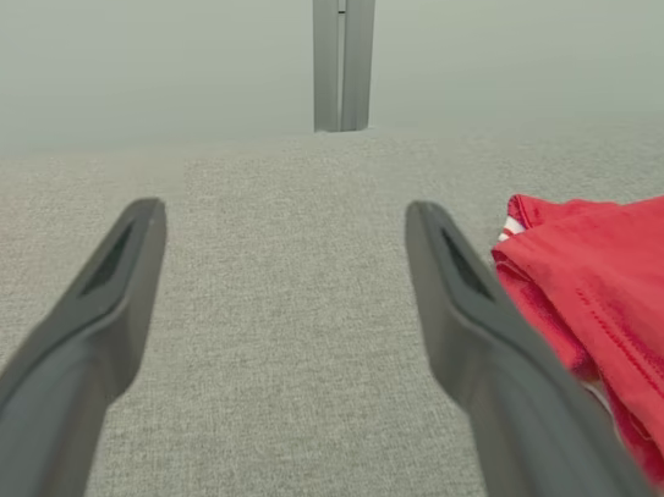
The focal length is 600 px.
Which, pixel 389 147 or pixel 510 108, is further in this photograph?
pixel 510 108

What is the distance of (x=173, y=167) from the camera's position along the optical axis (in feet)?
1.439

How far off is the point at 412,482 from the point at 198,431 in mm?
86

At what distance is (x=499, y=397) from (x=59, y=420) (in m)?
0.053

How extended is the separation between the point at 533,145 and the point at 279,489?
34.4cm

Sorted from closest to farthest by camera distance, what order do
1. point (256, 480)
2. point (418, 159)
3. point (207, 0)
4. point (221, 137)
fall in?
point (256, 480)
point (418, 159)
point (207, 0)
point (221, 137)

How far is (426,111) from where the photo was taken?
2.732ft

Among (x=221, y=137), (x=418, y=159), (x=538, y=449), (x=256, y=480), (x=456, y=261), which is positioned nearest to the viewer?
(x=538, y=449)

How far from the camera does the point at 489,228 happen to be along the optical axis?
366mm

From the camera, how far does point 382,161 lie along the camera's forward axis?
444mm

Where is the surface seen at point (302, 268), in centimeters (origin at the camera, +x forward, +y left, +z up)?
(33.2, 1.6, -1.0)

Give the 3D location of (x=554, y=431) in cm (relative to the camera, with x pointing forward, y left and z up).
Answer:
(7.2, -2.5, -2.0)

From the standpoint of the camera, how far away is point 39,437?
6.3 cm

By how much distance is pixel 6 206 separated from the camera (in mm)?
388

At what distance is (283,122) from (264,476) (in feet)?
2.050

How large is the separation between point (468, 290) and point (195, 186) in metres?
0.345

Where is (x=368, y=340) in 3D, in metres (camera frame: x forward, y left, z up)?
(0.290, -0.017, -0.042)

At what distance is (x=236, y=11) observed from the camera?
0.710 m

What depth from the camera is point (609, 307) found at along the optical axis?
26.0 cm

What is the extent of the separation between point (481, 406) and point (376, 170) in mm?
358

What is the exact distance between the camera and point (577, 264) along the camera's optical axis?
11.00 inches

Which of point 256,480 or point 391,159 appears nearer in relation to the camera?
point 256,480

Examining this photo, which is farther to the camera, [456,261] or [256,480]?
[256,480]
